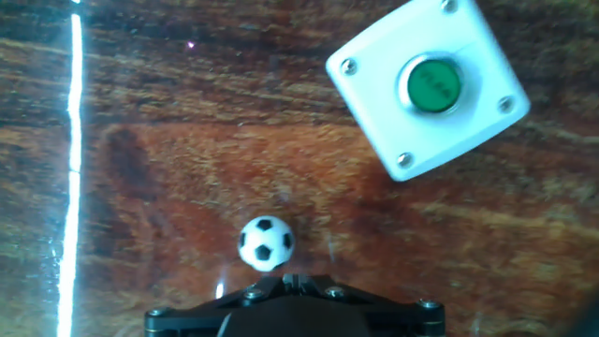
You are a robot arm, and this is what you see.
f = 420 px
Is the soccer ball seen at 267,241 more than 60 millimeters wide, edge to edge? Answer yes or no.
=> no
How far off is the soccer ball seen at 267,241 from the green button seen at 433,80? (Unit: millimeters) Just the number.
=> 139
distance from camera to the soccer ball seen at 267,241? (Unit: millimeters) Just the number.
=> 262
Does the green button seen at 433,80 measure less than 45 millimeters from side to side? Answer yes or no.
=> yes
